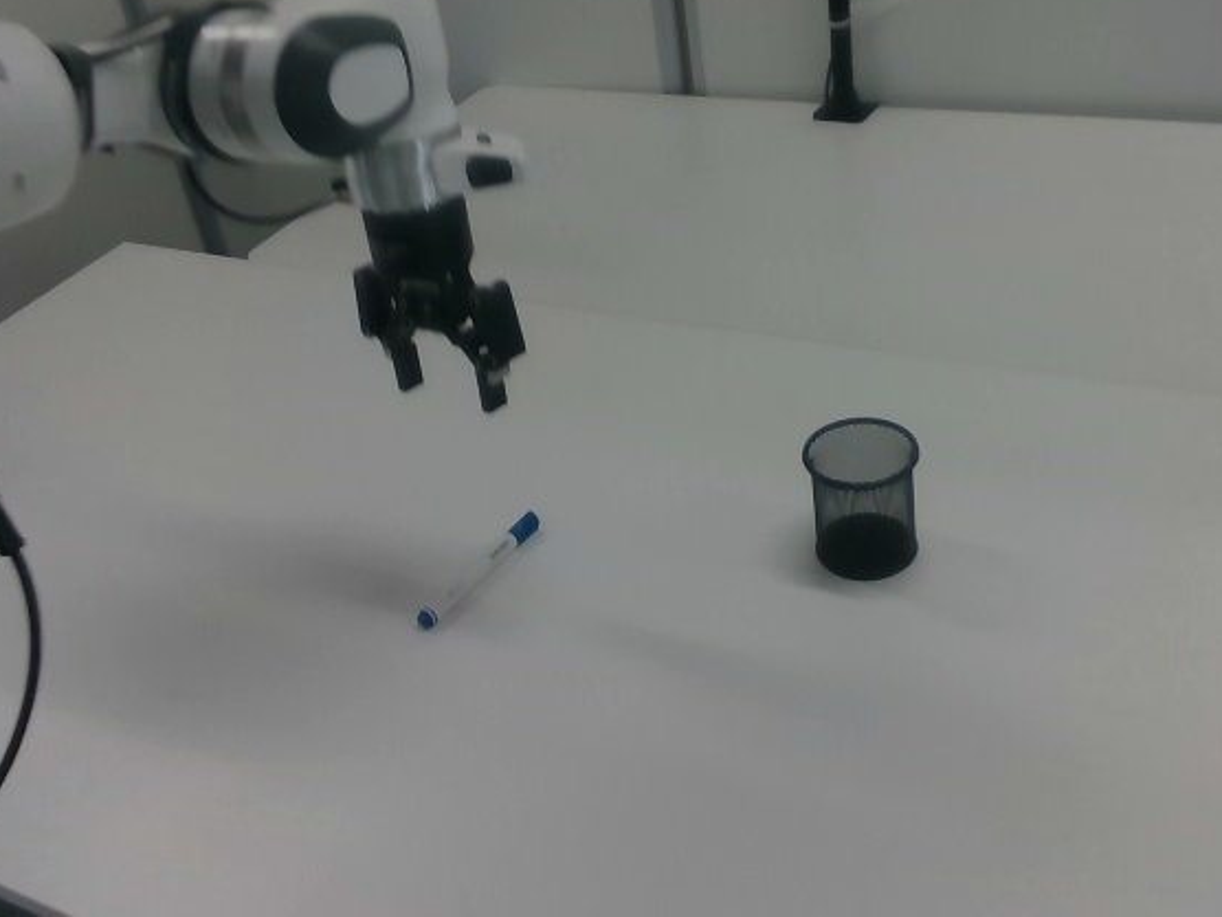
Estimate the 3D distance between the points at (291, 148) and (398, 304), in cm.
19.4
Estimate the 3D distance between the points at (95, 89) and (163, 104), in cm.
4.9
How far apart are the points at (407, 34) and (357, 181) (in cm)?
11.0
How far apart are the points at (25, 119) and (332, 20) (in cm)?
23.9
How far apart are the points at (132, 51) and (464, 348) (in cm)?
30.0
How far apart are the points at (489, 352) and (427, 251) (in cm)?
8.5
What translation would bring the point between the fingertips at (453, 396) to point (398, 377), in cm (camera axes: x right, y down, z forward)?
-4.5, -1.6, 1.3
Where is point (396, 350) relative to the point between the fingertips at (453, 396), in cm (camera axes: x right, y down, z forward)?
-4.6, -3.6, 0.5
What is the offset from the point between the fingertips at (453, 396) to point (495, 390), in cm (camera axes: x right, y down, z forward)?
3.8, -0.5, -4.6
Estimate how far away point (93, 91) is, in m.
0.804
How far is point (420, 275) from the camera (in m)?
0.955
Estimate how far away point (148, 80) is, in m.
0.842
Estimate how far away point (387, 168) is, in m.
0.913
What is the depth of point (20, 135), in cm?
62.9
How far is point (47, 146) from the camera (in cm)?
64.4
